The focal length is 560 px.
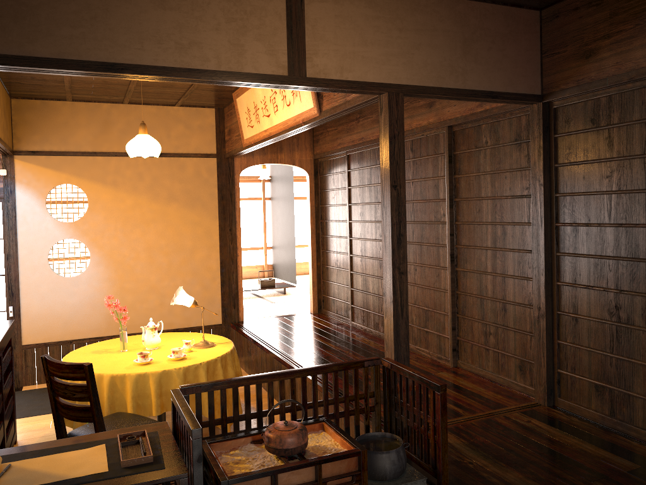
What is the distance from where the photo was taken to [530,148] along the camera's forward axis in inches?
148

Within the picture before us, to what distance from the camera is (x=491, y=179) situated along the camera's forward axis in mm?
4233

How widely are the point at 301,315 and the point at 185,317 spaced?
1.47 m

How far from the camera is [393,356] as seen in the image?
3232 millimetres

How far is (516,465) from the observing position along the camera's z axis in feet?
9.42

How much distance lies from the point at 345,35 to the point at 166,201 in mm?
3990

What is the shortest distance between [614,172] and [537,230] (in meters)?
0.64

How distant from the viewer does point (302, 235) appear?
53.5 ft

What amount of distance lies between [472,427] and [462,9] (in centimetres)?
253

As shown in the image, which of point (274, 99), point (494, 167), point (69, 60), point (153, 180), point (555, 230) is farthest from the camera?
point (153, 180)

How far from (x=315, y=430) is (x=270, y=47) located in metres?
1.95

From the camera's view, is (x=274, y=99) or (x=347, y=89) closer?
(x=347, y=89)

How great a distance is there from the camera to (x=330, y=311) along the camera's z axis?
23.1ft

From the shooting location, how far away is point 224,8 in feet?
9.24

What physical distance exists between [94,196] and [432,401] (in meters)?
4.77

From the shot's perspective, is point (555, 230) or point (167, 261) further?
point (167, 261)

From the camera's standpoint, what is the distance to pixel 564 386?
3.65 metres

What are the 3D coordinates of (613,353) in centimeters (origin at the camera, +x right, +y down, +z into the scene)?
(171, 75, 330)

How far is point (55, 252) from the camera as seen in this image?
1580 centimetres

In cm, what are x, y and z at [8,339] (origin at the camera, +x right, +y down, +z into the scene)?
(-230, 83, 409)

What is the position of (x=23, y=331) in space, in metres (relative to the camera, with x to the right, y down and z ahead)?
(-3.18, 1.11, 5.92)

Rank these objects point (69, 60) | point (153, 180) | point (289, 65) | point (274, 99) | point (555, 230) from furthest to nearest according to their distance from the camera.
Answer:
point (153, 180) → point (274, 99) → point (555, 230) → point (289, 65) → point (69, 60)

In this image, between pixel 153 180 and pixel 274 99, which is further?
pixel 153 180
